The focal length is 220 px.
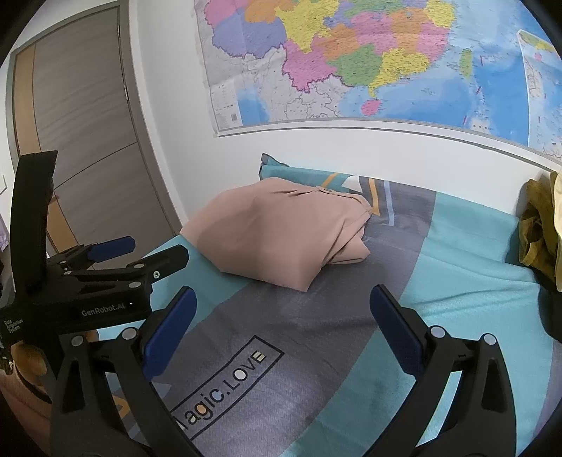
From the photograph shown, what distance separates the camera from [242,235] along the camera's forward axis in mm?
284

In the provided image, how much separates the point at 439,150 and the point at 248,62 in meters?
0.453

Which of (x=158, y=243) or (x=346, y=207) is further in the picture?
(x=158, y=243)

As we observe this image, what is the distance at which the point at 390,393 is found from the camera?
12.2 centimetres

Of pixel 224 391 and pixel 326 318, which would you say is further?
pixel 326 318

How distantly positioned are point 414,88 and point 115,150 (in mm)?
1430

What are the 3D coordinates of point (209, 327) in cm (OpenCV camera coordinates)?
(-8.0, 11.2, 21.7)

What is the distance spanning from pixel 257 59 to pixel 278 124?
0.175m

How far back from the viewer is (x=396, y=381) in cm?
12.9

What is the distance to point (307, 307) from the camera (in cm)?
22.0

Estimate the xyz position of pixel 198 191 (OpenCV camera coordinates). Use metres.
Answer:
(-0.408, -0.186, 1.014)

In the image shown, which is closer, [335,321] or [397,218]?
[335,321]

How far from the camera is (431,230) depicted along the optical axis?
0.959 ft

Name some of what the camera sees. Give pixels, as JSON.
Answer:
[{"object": "grey door", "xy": [87, 140]}]

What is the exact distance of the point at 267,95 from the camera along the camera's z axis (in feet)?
1.409

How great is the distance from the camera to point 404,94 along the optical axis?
0.242 metres

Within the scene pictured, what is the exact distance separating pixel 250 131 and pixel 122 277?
1.730 feet

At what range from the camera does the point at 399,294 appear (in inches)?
8.00
